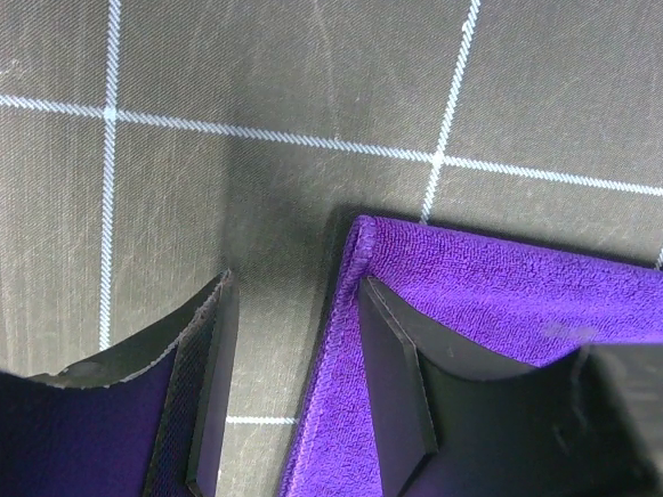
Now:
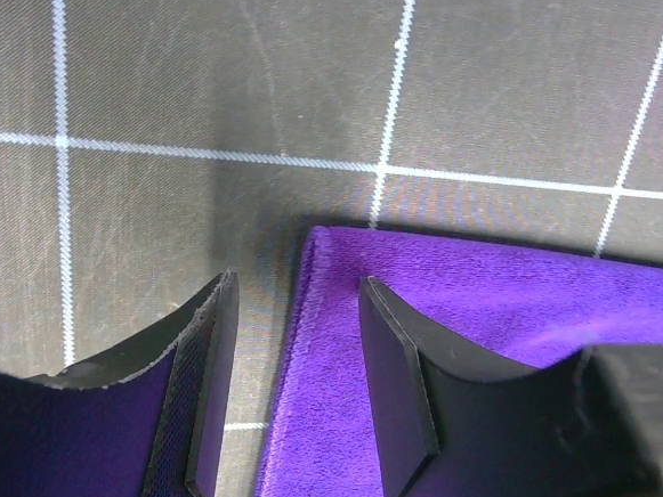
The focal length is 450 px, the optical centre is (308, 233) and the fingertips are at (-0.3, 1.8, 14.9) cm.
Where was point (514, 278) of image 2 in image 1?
[569, 287]
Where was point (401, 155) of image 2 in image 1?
[459, 145]
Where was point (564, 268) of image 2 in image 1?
[624, 279]
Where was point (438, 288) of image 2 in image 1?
[484, 291]
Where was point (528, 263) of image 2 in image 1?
[585, 272]
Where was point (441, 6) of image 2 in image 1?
out of view
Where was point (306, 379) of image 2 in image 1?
[339, 375]
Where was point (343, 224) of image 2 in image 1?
[392, 215]
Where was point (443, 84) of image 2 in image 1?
[509, 71]
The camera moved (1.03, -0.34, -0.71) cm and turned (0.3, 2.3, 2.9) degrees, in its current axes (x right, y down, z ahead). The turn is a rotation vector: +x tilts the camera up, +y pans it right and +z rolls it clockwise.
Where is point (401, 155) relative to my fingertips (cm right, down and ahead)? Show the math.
Same point in image 1: (459, 145)
Lens distortion: small
Corrected for the turn = (459, 145) rotated by (-0.3, -2.3, -2.9) degrees = (435, 142)
Parallax in x = 435 - 401 = 34 px
Pixels from centre = 435 - 308 = 127 px
Depth = (focal length × move right - pixels from centre × move ahead) / parallax = (450 × 1.03 - 127 × (-0.71)) / 34 = (463.5 - (-90.17)) / 34 = 553.67 / 34 = 16.3 cm
Right of the camera = (x - centre x) × depth / focal length = (401 - 308) × 16.3 / 450 = 3.4 cm
Down from the camera = (y - centre y) × depth / focal length = (155 - 233) × 16.3 / 450 = -2.8 cm
Offset = (right, down, depth) - fingertips = (3.4, -2.8, 16.3) - (-0.3, 1.8, 14.9) = (3.7, -4.6, 1.4) cm
Between the fingers? no
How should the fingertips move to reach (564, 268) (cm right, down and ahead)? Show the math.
Same point in image 1: (624, 279)
Lens distortion: small
Corrected for the turn = (624, 279) rotated by (-0.3, -2.3, -2.9) degrees = (600, 265)
Parallax in x = 600 - 564 = 36 px
Pixels from centre = 600 - 308 = 292 px
Depth = (focal length × move right - pixels from centre × move ahead) / parallax = (450 × 1.03 - 292 × (-0.71)) / 36 = (463.5 - (-207.32)) / 36 = 670.82 / 36 = 18.6 cm
Right of the camera = (x - centre x) × depth / focal length = (564 - 308) × 18.6 / 450 = 10.6 cm
Down from the camera = (y - centre y) × depth / focal length = (268 - 233) × 18.6 / 450 = 1.4 cm
Offset = (right, down, depth) - fingertips = (10.6, 1.4, 18.6) - (-0.3, 1.8, 14.9) = (10.9, -0.4, 3.7) cm
Between the fingers? no
